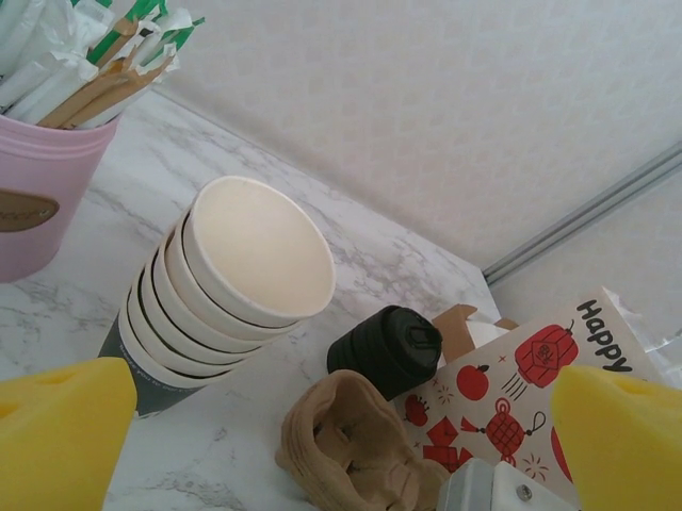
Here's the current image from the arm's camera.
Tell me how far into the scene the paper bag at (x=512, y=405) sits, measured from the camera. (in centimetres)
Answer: 40.1
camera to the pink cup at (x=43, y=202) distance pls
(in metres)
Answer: 0.255
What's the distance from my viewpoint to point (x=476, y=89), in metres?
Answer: 0.633
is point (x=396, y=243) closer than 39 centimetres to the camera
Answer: no
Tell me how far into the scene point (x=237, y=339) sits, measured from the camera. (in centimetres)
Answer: 21.2
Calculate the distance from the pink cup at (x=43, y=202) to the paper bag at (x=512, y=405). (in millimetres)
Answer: 419
